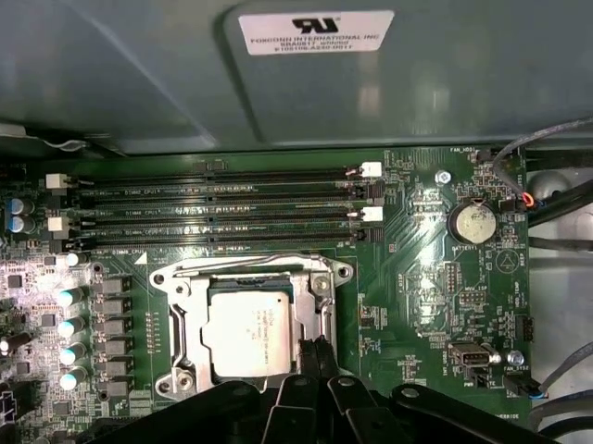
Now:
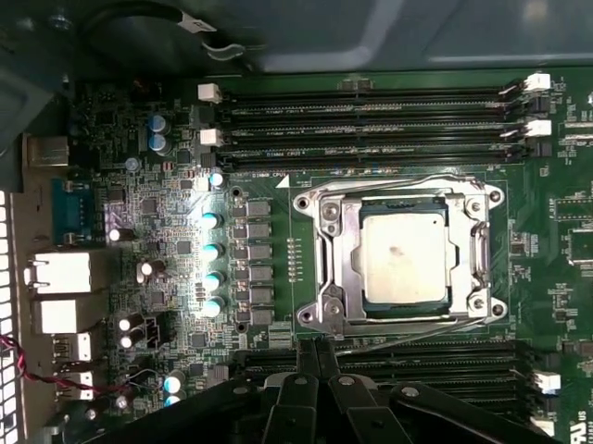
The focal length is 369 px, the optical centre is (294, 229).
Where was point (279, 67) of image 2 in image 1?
[138, 149]
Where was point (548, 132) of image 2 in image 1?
[378, 217]
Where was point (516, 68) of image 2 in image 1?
[366, 148]
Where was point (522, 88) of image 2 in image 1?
[358, 173]
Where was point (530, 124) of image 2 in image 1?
[364, 209]
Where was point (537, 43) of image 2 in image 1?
[368, 134]
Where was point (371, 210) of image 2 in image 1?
[220, 287]
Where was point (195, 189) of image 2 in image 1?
[58, 265]
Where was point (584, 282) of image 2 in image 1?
[432, 354]
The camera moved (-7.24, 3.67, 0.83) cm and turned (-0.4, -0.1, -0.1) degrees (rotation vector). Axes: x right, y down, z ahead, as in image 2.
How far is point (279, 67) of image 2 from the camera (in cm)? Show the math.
Same point in image 1: (138, 149)
Lens distortion: small
Without the rotation = (138, 149) rotated by (0.4, 0.1, 0.1) degrees = (139, 146)
Disparity in x = 139 - 279 = -140 px
Pixels from centre = 139 - 294 = -155 px
Depth = (focal length × move right - pixels from centre × move ahead) / disparity = (369 × (-7.24) - (-155) × 0.83) / (-140) = (-2671.56 - (-128.65)) / (-140) = -2542.91 / (-140) = 18.2 cm
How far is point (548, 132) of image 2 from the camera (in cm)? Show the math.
Same point in image 1: (378, 217)
Lens distortion: small
Without the rotation = (378, 217) rotated by (0.4, 0.1, 0.1) degrees = (379, 215)
Disparity in x = 379 - 548 = -169 px
Pixels from centre = 379 - 294 = 85 px
Depth = (focal length × move right - pixels from centre × move ahead) / disparity = (369 × (-7.24) - 85 × 0.83) / (-169) = (-2671.56 - 70.55) / (-169) = -2742.11 / (-169) = 16.2 cm
